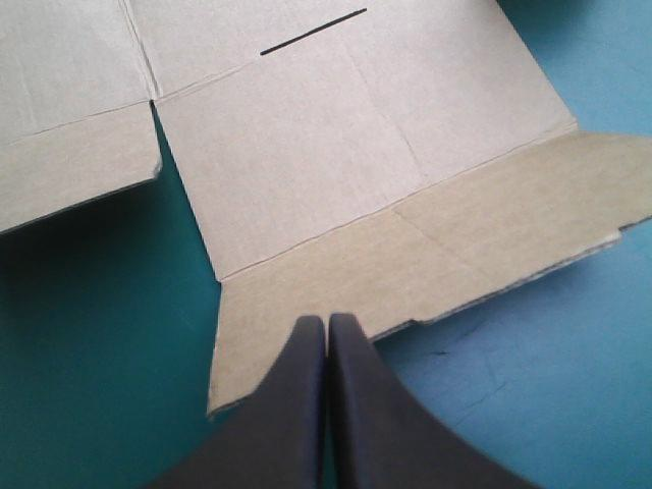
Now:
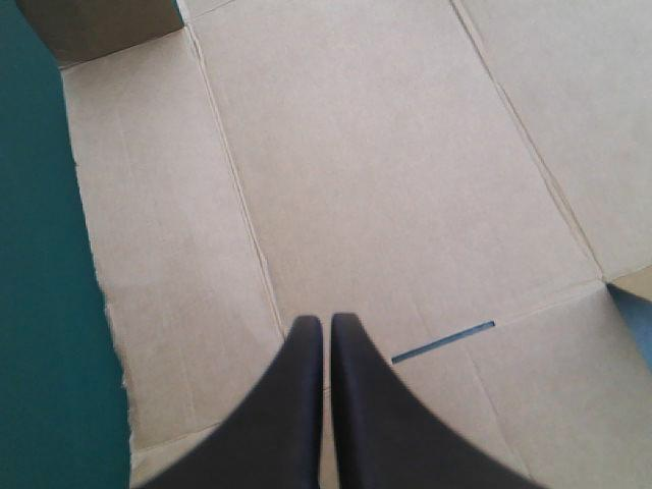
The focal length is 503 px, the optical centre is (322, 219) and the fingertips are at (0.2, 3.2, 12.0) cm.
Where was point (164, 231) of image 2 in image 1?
out of view
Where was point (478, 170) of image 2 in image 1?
out of view
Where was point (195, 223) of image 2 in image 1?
out of view
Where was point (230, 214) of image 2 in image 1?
out of view
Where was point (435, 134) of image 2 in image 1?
out of view
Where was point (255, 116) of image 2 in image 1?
out of view
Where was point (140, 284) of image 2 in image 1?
out of view
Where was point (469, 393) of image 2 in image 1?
[339, 70]
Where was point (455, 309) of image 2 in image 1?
[328, 2]
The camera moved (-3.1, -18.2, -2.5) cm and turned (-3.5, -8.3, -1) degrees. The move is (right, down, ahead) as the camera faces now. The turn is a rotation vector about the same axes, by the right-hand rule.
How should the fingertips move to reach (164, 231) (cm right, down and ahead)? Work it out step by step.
Same point in image 1: out of view, so can't triangulate
Estimated depth ≈ 33.3 cm
Right of the camera = (x - centre x) × depth / focal length = (164 - 322) × 33.3 / 503 = -10.5 cm
Down from the camera = (y - centre y) × depth / focal length = (231 - 219) × 33.3 / 503 = 0.8 cm
Offset = (right, down, depth) - fingertips = (-10.5, 0.8, 33.3) - (0.2, 3.2, 12.0) = (-10.7, -2.4, 21.3) cm
If I closed now, would that point be between the fingertips? no
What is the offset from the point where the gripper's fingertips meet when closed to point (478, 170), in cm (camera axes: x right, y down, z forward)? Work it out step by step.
Same point in image 1: out of view, so can't triangulate
Estimated depth ≈ 29.6 cm
Right of the camera = (x - centre x) × depth / focal length = (478 - 322) × 29.6 / 503 = 9.2 cm
Down from the camera = (y - centre y) × depth / focal length = (170 - 219) × 29.6 / 503 = -2.9 cm
Offset = (right, down, depth) - fingertips = (9.2, -2.9, 29.6) - (0.2, 3.2, 12.0) = (9.0, -6.1, 17.6) cm
If I closed now, would that point be between the fingertips? no
